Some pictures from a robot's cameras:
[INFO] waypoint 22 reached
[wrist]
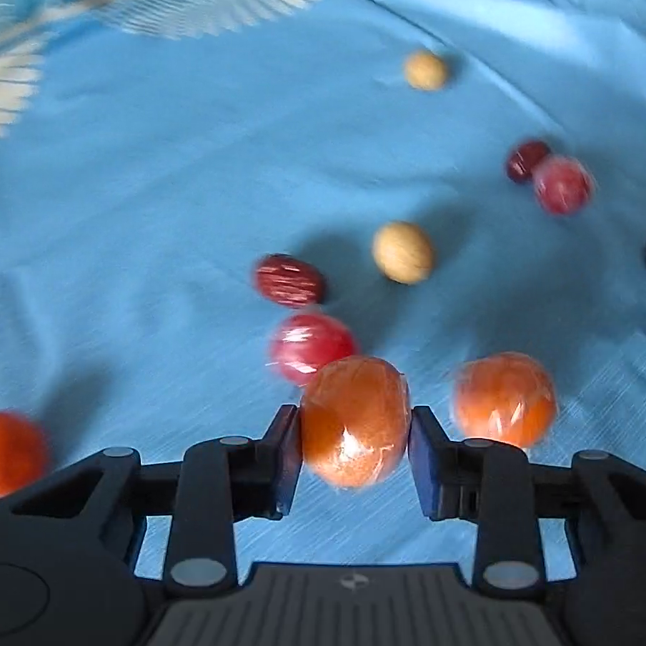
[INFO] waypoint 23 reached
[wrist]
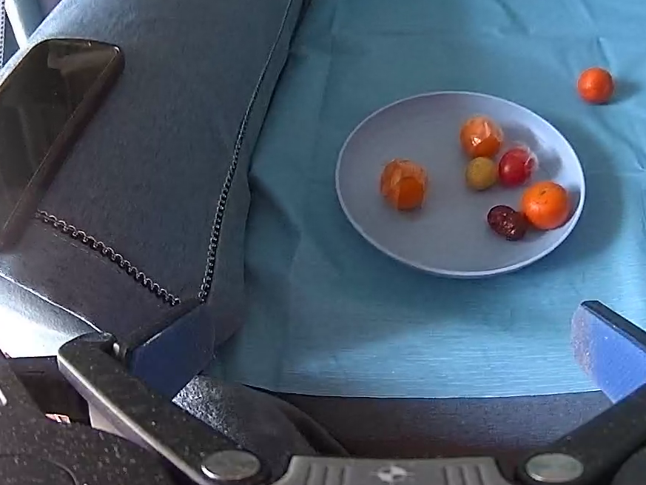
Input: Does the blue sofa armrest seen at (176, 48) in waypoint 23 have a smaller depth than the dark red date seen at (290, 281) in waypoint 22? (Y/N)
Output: N.
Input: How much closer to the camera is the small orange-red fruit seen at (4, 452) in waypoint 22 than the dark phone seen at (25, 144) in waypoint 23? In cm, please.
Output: 9.3
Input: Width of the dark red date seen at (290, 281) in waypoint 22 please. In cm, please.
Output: 2.1
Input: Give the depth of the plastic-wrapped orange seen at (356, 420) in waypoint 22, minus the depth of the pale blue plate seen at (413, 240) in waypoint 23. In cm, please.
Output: -27.6
